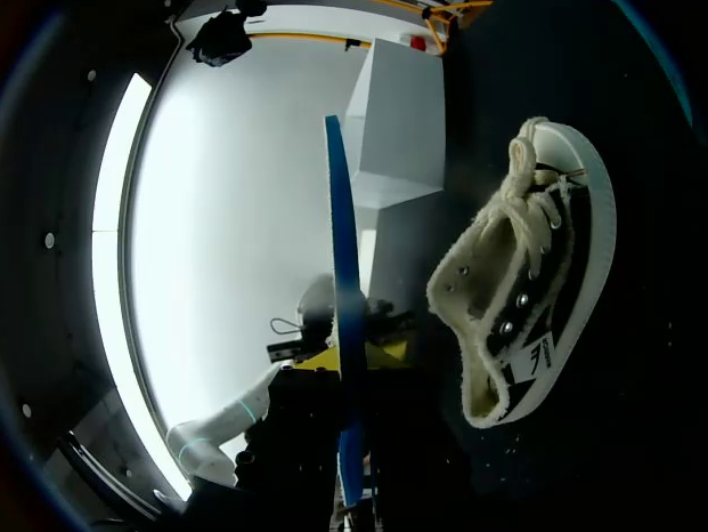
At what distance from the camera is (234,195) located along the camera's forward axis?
139.1 cm

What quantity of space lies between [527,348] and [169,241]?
188.7 centimetres

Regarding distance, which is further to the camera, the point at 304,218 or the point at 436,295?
the point at 304,218

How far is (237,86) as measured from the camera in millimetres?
1262

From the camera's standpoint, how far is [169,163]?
49.63 inches

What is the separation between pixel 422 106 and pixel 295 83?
1.53m

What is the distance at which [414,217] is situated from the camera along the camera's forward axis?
1.524ft

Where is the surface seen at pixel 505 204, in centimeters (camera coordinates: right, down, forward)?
(9.4, -3.7, 12.4)

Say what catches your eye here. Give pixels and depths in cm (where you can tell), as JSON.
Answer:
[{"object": "insole", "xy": [344, 285]}, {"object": "sneaker", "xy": [536, 275], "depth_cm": 11.0}]

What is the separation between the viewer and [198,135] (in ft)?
4.18

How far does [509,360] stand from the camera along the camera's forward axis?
11.9 cm

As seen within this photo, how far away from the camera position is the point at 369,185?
16.11 inches

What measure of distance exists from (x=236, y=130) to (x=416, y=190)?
1529mm

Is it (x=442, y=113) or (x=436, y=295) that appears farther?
(x=442, y=113)

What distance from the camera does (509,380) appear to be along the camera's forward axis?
124mm

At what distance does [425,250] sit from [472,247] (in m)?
0.25

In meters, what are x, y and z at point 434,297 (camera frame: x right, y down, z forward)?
(0.064, 0.025, 0.184)

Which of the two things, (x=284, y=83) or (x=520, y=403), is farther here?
(x=284, y=83)
